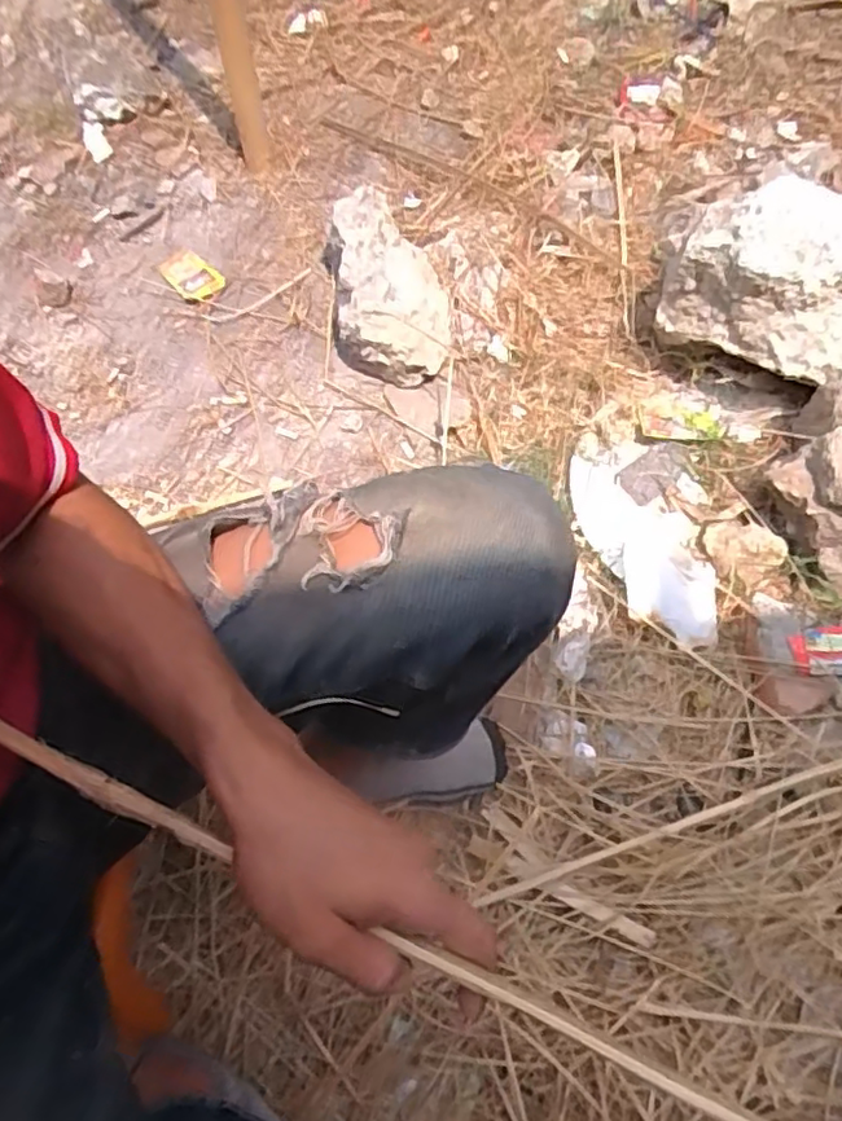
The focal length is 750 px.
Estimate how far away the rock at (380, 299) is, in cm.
110.6
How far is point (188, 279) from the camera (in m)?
1.163
